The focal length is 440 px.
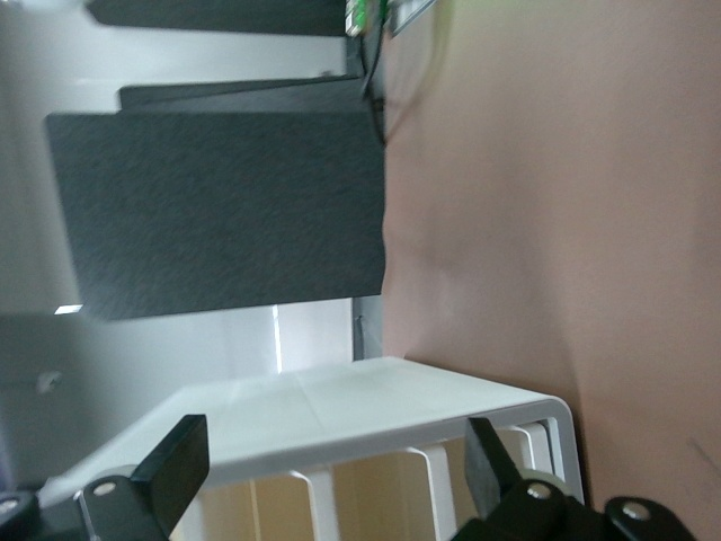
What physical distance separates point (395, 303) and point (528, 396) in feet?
1.179

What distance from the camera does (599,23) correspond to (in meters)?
0.225

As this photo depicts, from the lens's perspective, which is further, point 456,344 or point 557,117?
point 456,344

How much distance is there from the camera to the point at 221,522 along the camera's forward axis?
0.227 meters

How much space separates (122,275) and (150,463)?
2.718m

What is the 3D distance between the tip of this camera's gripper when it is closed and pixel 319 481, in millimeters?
77

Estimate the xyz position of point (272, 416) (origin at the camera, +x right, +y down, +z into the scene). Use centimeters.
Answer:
(-6.3, 9.7, 29.8)

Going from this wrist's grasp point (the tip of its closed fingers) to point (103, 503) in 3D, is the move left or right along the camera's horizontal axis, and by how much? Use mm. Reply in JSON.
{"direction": "left", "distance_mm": 49}

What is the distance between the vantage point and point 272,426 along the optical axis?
10.73 inches

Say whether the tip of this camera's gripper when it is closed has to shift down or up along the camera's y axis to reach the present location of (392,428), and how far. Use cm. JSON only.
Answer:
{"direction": "down", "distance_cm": 2.1}

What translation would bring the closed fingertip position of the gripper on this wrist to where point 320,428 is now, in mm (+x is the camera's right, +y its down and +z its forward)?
(-15, 27, 88)

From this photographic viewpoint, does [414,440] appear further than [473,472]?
Yes

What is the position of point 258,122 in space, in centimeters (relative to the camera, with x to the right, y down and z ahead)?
(-59.1, -85.7, 243.8)

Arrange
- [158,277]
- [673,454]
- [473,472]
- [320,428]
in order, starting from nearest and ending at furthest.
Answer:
[473,472]
[673,454]
[320,428]
[158,277]

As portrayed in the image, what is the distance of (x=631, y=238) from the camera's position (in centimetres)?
21.6

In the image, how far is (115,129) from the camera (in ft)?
7.442

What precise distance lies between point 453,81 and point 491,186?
0.118m

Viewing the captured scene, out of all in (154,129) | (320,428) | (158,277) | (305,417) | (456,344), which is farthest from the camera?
(158,277)

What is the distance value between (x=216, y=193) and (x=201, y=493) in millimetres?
2456

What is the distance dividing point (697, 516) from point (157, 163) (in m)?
2.616

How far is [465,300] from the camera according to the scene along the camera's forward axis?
1.328ft

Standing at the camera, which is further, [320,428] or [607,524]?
[320,428]

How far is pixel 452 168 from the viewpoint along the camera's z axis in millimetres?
410

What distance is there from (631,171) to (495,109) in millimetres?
142

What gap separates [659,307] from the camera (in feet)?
0.668

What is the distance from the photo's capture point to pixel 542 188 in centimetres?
28.2

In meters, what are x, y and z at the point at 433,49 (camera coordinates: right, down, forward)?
(0.068, -0.224, 0.430)
